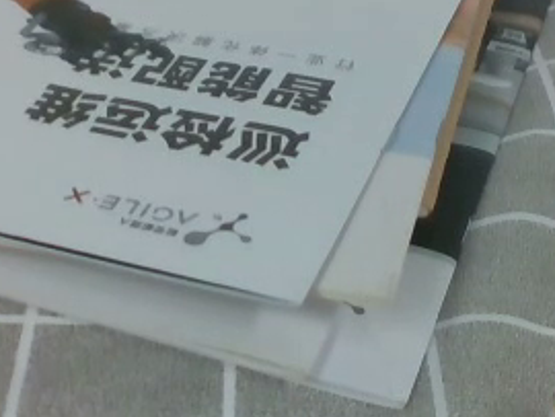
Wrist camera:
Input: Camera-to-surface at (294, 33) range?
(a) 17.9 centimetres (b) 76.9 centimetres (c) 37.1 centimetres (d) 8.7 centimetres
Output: c
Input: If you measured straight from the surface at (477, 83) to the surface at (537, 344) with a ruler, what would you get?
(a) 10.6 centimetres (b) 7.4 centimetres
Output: a
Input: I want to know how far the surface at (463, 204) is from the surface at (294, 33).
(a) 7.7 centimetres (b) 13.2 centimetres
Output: a
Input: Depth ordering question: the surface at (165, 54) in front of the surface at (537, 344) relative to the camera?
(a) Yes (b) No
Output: b
